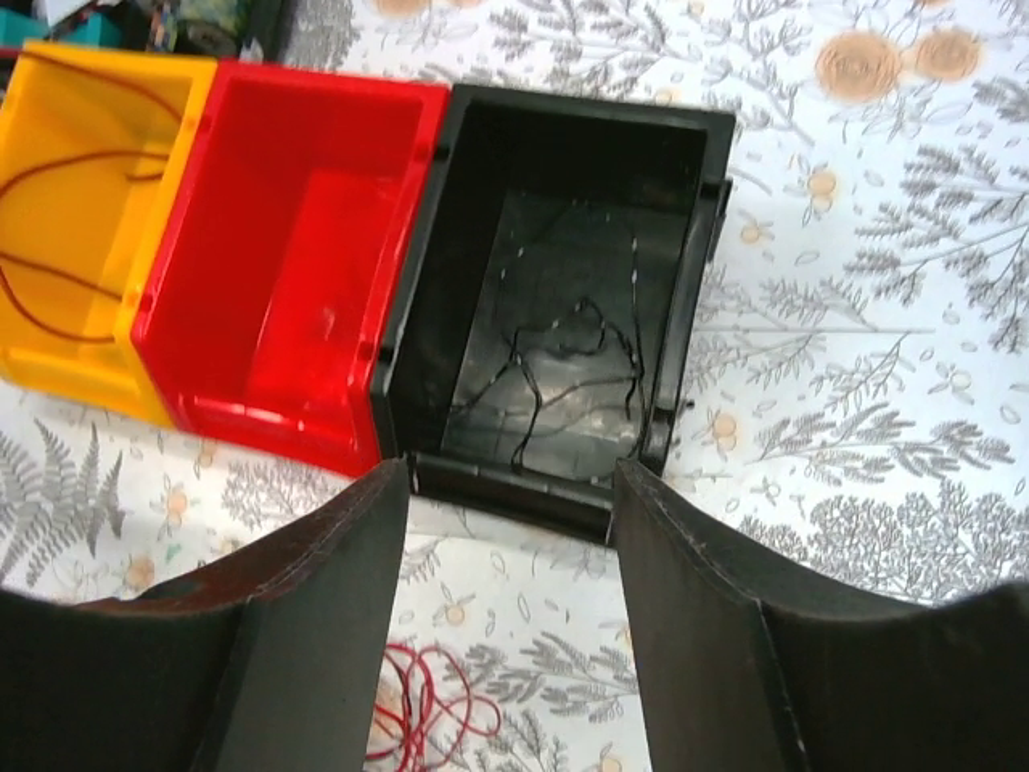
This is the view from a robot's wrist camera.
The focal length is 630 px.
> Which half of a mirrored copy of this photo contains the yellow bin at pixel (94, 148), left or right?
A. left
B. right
B. right
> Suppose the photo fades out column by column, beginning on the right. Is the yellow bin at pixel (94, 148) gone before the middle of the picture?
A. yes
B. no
B. no
